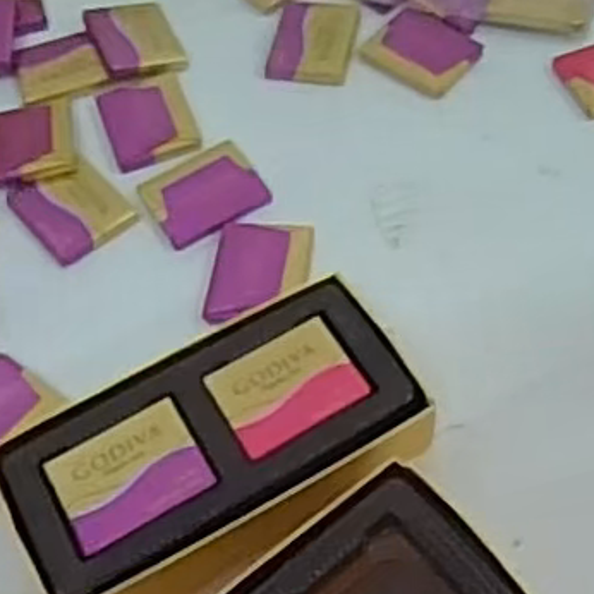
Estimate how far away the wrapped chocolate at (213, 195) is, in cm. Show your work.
Edge pixels: (153, 221), (254, 167)
Real size ≈ 4.1 cm
Apparent size = √((254 - 153)² + (221 - 167)²) = 115 px
Focal length ≈ 1050 px
Distance = focal length · real size / apparent size = 1050 · 4.1 / 115 = 37.4 cm
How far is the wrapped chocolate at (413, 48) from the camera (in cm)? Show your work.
Edge pixels: (380, 28), (466, 74)
Real size ≈ 3.8 cm
Apparent size = √((466 - 380)² + (74 - 28)²) = 98 px
Distance = focal length · real size / apparent size = 1050 · 3.8 / 98 = 40.7 cm
